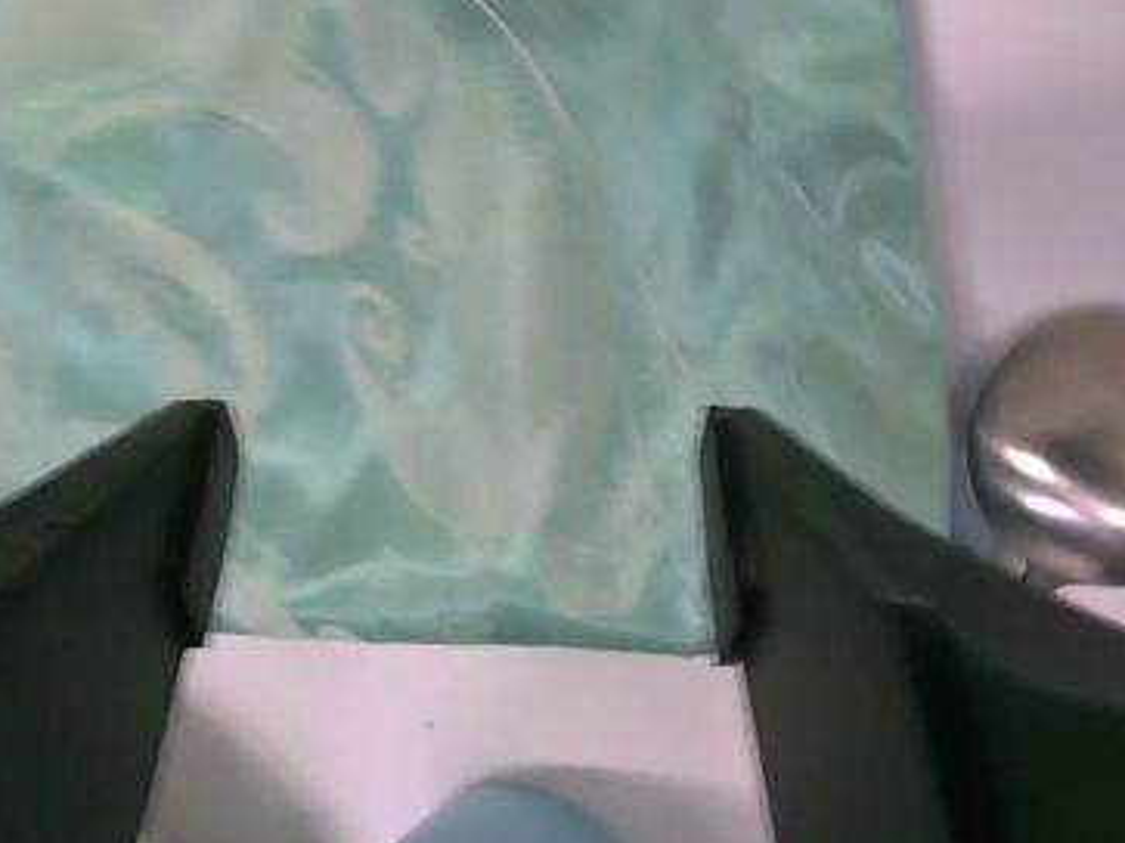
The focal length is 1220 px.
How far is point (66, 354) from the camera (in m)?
0.316
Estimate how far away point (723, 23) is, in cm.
23.1
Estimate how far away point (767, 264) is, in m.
0.241
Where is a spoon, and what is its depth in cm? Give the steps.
Position in the image: (1114, 432)
Endpoints: (1109, 304), (1119, 583)
Size in pixels = sqrt((1119 - 1109)^2 + (583 - 304)^2) = 279 px
True size ≈ 5.4 cm
Depth = focal length * true size / size in pixels = 1220 * 5.4 / 279 = 23.6 cm
